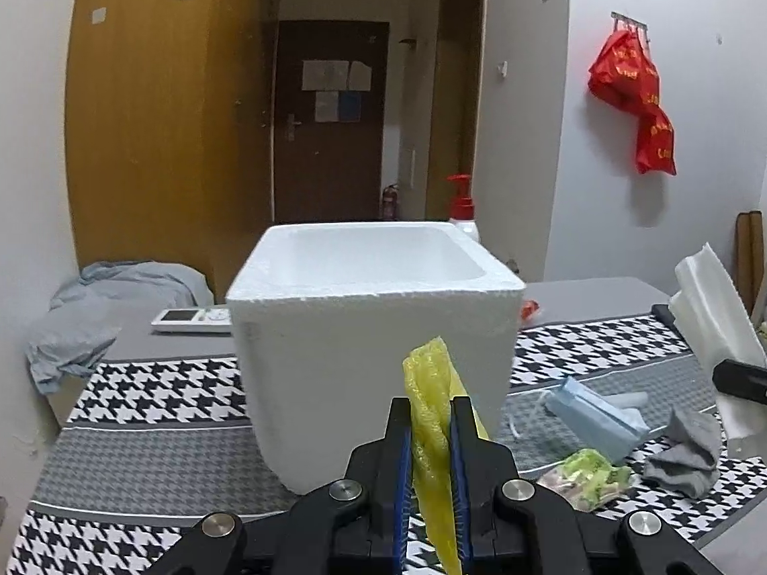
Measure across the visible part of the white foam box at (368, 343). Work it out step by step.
Physical span ≈ 16.8 cm
Endpoints: (241, 369), (518, 314)
Span in the image = √((518 - 241)² + (369 - 314)²) = 282 px
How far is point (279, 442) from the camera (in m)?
0.246
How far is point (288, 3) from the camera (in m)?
2.926
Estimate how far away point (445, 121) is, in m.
2.755
